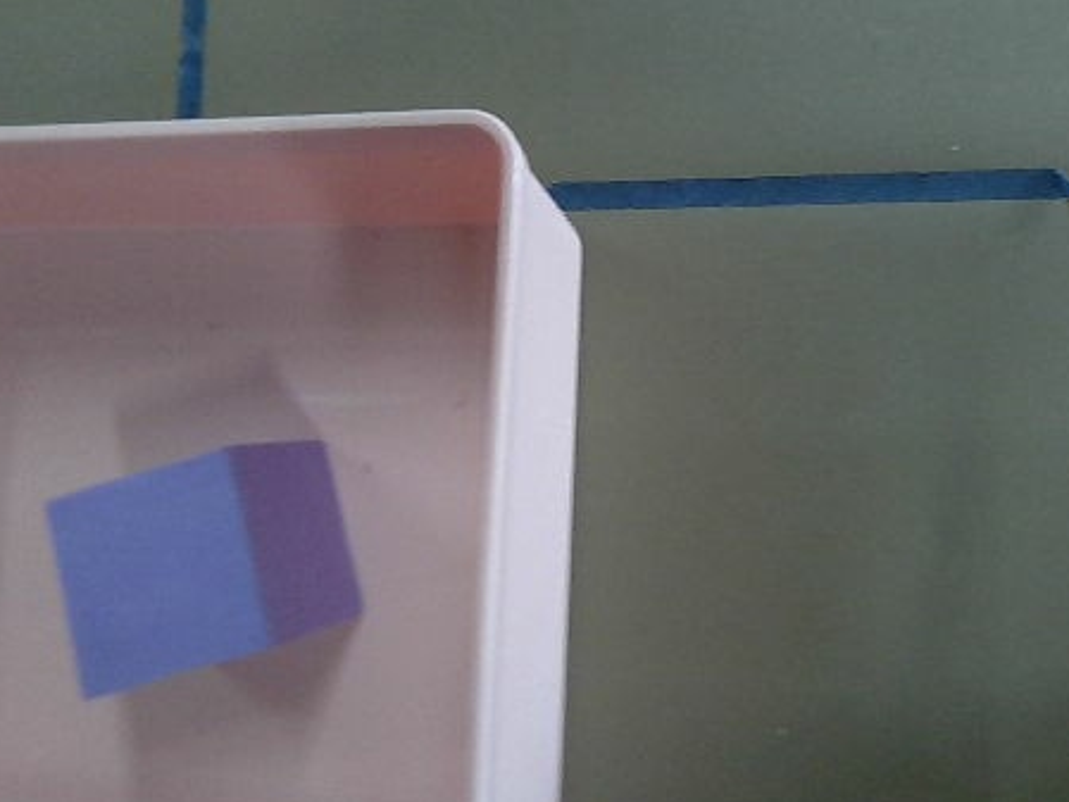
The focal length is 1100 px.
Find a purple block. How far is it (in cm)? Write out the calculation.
Position in the image: (213, 558)
Edge pixels: (174, 465), (229, 660)
Apparent size = sqrt((229 - 174)^2 + (660 - 465)^2) = 203 px
Real size ≈ 5.8 cm
Distance = focal length * real size / apparent size = 1100 * 5.8 / 203 = 31.4 cm
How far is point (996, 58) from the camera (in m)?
0.36
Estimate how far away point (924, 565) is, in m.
0.35
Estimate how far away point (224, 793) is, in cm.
37.3
